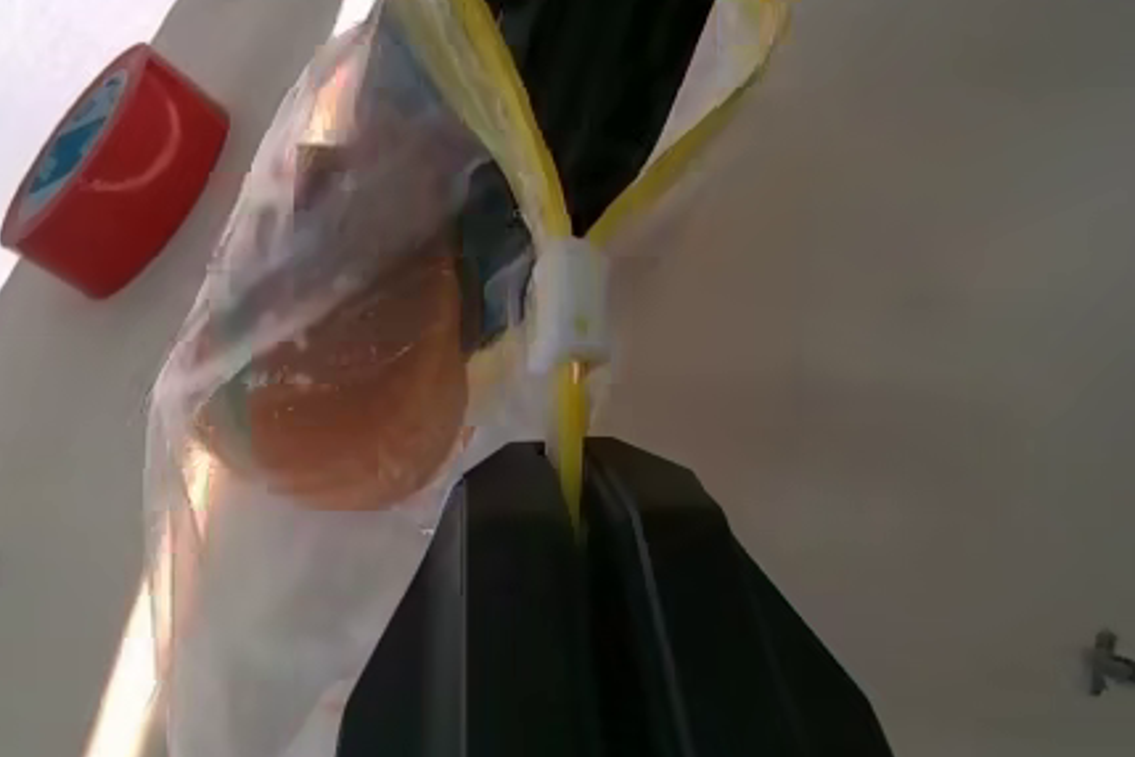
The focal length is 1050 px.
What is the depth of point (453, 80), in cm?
11.7
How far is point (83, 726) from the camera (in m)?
0.286
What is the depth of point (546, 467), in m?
0.089
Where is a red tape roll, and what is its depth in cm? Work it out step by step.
Location: (120, 173)
Edge pixels: (51, 269), (186, 80)
Size in pixels = √((186 − 51)² + (269 − 80)²) = 232 px
True size ≈ 10.3 cm
Distance = focal length × true size ÷ size in pixels = 1050 × 10.3 ÷ 232 = 46.6 cm
